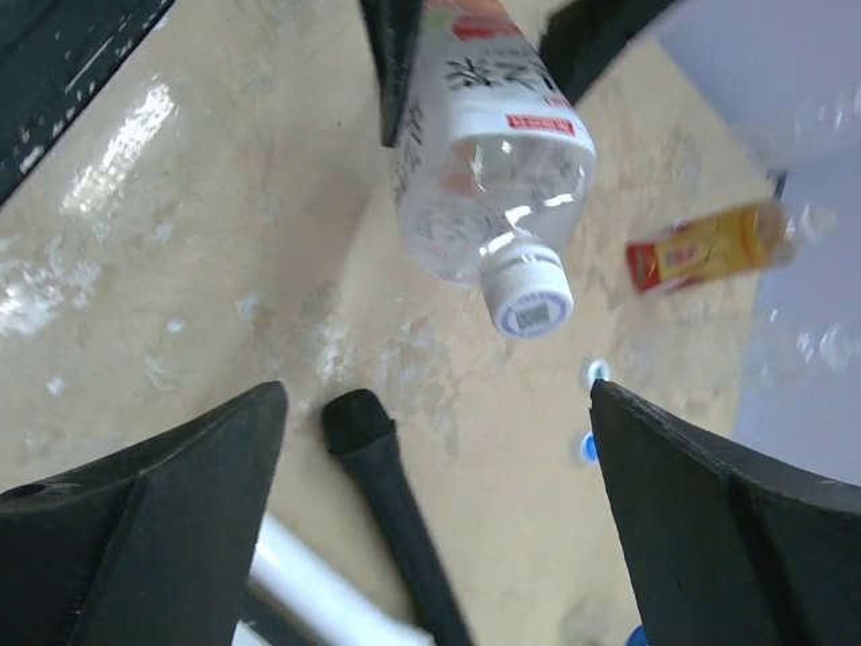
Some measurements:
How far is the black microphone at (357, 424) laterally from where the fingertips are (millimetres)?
left by 53mm
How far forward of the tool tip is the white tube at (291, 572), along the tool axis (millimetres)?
10mm
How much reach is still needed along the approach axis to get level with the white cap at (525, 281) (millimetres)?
47mm
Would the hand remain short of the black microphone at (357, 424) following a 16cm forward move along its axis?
no
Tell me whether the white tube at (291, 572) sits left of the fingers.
yes
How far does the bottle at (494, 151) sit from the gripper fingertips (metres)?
0.097m
